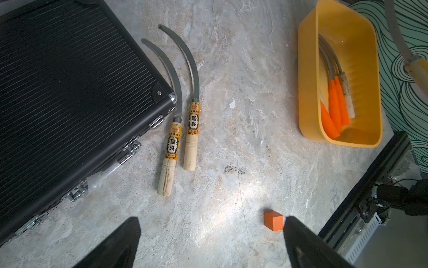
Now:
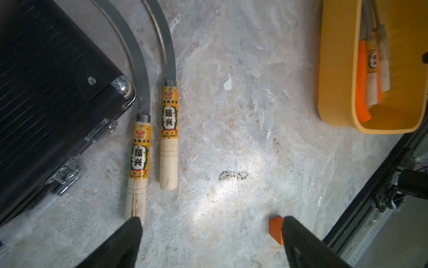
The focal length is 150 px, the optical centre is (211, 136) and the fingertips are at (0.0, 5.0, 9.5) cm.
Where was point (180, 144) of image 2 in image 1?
[198, 141]
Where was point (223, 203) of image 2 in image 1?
[227, 191]
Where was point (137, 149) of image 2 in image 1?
[172, 139]
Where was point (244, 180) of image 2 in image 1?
[243, 175]
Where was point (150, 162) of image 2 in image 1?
[178, 151]
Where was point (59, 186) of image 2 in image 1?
[122, 157]
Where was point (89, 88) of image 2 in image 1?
[157, 96]
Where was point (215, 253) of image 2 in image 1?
[219, 233]
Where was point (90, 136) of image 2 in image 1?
[151, 124]
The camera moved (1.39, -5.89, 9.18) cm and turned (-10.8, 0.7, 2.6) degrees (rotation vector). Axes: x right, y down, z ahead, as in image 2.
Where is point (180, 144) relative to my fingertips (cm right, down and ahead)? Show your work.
Same point in image 1: (198, 141)
Lens distortion: small
With the camera's turn undone = (198, 141) rotated by (10.8, -0.7, -2.6) degrees = (196, 113)
Disparity in y = 113 - 144 = -31 px
Pixels from centre = 113 - 136 = -23 px
Depth = (focal length × move down - pixels from centre × move ahead) / disparity = (150 × (-5.89) - (-23) × 9.18) / (-31) = (-883.5 - (-211.14)) / (-31) = -672.36 / (-31) = 21.7 cm
Right of the camera = (x - centre x) × depth / focal length = (180 - 211) × 21.7 / 150 = -4.5 cm
Down from the camera = (y - centre y) × depth / focal length = (144 - 136) × 21.7 / 150 = 1.2 cm
Offset = (right, down, depth) - fingertips = (-4.5, 1.2, 21.7) - (0.0, 5.0, 9.5) = (-4.5, -3.8, 12.2) cm
Would closing now pinch that exact spot? no
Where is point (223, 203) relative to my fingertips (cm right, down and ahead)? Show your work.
Same point in image 1: (227, 191)
Lens distortion: small
With the camera's turn undone = (227, 191) rotated by (10.8, -0.7, -2.6) degrees = (226, 160)
Disparity in y = 160 - 203 = -43 px
Pixels from centre = 160 - 136 = 24 px
Depth = (focal length × move down - pixels from centre × move ahead) / disparity = (150 × (-5.89) - 24 × 9.18) / (-43) = (-883.5 - 220.32) / (-43) = -1103.82 / (-43) = 25.7 cm
Right of the camera ≈ 2.1 cm
Down from the camera ≈ 10.7 cm
Offset = (right, down, depth) - fingertips = (2.1, 10.7, 25.7) - (0.0, 5.0, 9.5) = (2.1, 5.7, 16.2) cm
Would closing now pinch that exact spot? no
